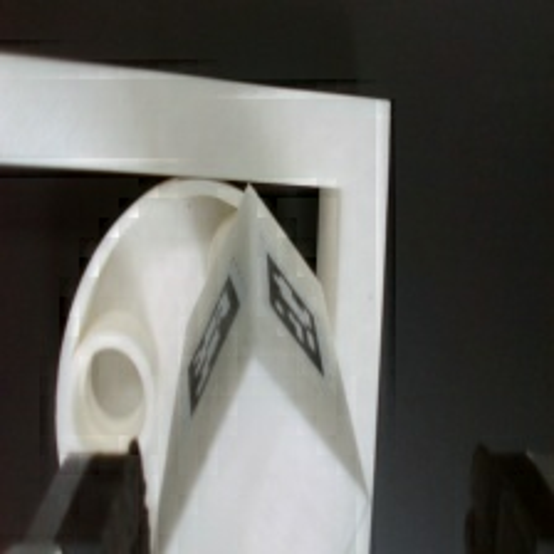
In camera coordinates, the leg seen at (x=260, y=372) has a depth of 0.078 m.
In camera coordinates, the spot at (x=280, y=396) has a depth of 0.079 m.
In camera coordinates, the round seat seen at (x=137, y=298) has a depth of 0.161 m.
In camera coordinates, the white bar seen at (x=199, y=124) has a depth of 0.137 m.
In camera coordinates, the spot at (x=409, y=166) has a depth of 0.186 m.
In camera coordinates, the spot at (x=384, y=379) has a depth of 0.193 m.
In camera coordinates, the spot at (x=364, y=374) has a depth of 0.159 m.
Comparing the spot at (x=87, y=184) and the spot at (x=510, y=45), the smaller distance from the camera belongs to the spot at (x=87, y=184).
